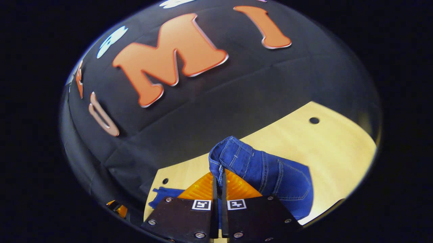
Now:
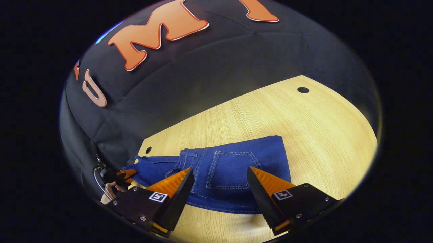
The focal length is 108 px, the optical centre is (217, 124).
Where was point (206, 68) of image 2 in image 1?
[225, 108]
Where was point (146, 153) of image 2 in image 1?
[163, 183]
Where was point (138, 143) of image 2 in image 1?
[152, 171]
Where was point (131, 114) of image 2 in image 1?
[146, 147]
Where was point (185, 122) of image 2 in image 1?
[203, 157]
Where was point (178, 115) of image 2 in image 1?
[195, 151]
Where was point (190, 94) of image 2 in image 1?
[208, 132]
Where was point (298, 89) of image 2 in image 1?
[309, 120]
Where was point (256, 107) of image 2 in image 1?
[273, 143]
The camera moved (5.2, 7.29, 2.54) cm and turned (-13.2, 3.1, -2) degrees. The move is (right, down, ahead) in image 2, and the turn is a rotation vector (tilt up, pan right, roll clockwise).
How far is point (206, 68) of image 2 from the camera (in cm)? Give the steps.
Match in image 1: (225, 108)
Lens distortion: too large to triangulate
Depth by eye ≈ 33.3 cm
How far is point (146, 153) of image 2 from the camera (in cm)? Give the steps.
Match in image 1: (163, 183)
Lens distortion: too large to triangulate
Depth by eye ≈ 50.0 cm
